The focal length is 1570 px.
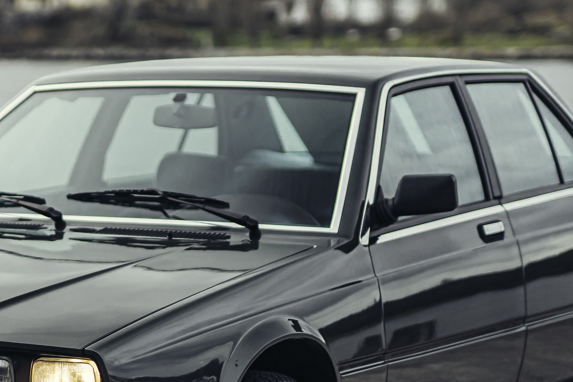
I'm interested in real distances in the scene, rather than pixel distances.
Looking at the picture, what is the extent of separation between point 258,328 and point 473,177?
1799 mm

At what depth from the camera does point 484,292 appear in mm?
5687

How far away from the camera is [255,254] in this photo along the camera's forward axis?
15.8 ft

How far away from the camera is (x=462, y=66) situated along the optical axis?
630cm

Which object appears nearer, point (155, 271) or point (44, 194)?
point (155, 271)

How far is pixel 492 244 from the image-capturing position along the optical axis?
582cm

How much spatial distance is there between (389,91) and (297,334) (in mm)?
1344

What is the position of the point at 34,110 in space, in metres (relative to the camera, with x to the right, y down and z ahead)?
(-0.96, -0.31, 5.93)

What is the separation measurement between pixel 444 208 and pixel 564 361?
1.52 metres

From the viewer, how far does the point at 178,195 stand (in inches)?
206

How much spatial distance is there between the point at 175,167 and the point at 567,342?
1.89m

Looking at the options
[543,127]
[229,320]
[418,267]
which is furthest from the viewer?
[543,127]

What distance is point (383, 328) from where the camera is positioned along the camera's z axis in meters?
5.05

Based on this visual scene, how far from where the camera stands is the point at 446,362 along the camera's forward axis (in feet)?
17.8

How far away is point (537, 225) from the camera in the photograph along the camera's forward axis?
20.4 ft

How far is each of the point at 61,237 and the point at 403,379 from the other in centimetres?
122

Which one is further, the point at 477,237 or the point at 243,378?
the point at 477,237

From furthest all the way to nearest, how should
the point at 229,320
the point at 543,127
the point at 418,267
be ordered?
the point at 543,127, the point at 418,267, the point at 229,320

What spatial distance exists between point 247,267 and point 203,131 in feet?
3.52

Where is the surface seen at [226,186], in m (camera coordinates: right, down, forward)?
(-0.20, -0.01, 5.31)

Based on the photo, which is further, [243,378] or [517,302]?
[517,302]

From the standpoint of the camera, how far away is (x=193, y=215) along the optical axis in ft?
16.9

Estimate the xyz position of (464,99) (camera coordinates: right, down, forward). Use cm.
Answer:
(68, -35, 614)
